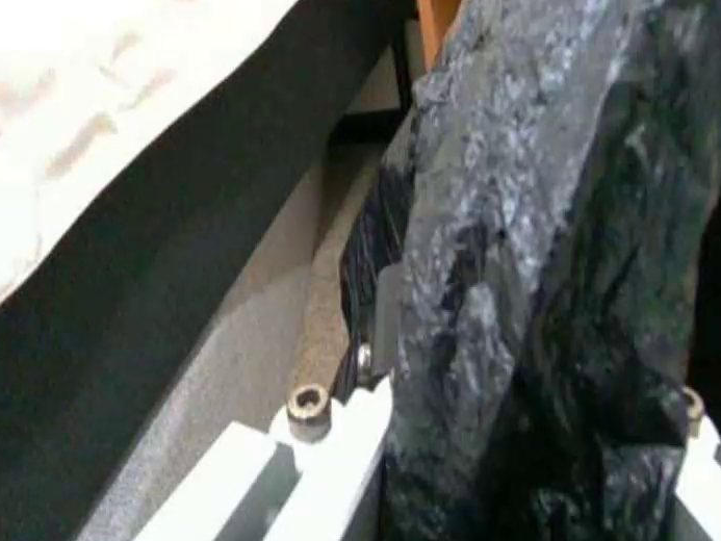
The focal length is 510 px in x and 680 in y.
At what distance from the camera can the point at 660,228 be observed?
6.1 cm

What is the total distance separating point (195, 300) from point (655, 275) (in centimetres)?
32.0

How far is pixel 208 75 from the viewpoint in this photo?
0.288 meters

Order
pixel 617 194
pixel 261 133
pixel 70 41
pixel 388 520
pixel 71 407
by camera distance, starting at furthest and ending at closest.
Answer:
pixel 261 133 > pixel 71 407 > pixel 70 41 > pixel 388 520 > pixel 617 194

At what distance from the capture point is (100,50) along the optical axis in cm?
22.0

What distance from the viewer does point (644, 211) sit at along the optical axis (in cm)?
6.0

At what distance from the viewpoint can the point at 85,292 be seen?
0.862 ft

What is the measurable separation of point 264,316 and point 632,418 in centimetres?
45.1

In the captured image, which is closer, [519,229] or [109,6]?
[519,229]

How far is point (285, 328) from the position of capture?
573 mm

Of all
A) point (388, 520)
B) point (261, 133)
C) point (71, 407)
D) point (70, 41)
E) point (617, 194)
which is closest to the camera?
point (617, 194)

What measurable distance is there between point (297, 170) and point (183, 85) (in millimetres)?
210

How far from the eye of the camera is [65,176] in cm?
21.3

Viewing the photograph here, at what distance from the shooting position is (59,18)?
19.6 centimetres

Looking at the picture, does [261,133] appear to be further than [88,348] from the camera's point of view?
Yes

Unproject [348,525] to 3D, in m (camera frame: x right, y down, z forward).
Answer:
(-0.002, 0.026, 0.071)

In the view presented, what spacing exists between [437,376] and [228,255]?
32.9 cm

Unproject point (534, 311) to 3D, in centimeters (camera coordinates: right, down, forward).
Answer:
(2.1, 0.4, 6.0)

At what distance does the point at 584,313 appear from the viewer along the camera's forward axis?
6.3 cm

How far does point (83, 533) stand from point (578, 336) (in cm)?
28.3

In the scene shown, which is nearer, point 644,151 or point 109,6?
point 644,151

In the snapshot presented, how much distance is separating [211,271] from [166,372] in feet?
0.205

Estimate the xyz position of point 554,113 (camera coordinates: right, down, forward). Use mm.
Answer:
(24, -15, 61)
